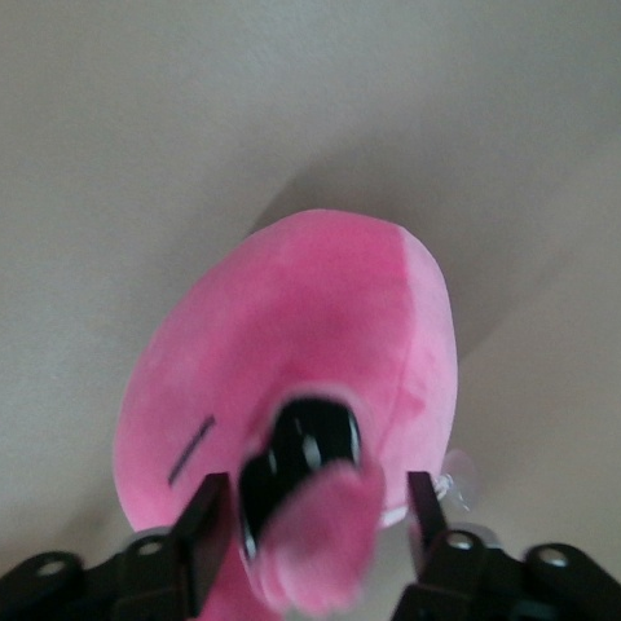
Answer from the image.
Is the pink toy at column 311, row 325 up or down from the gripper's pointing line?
up
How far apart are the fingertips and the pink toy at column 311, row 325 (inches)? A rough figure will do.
2
